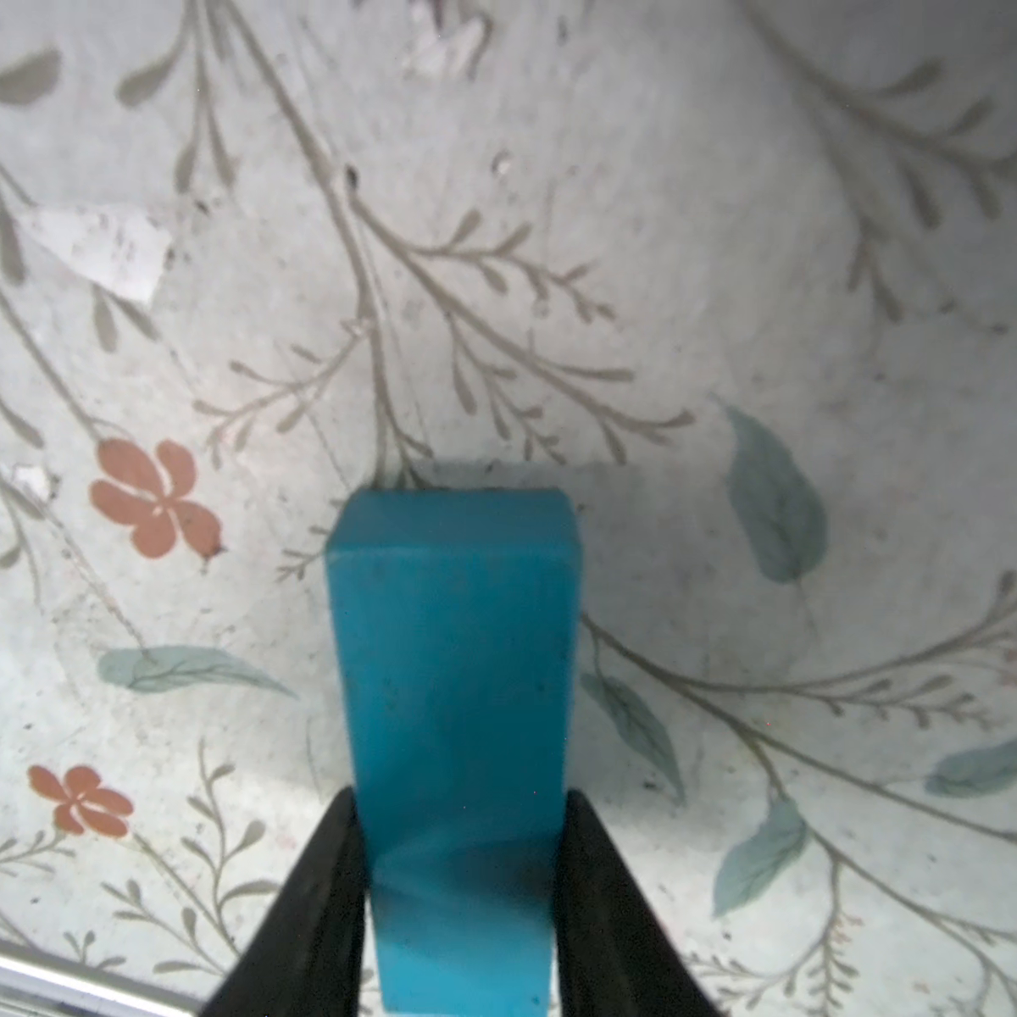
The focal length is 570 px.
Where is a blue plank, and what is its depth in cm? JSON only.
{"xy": [451, 566], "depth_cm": 6.6}
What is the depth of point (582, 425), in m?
0.073
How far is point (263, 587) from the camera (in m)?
0.085
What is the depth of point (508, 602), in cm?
6.8
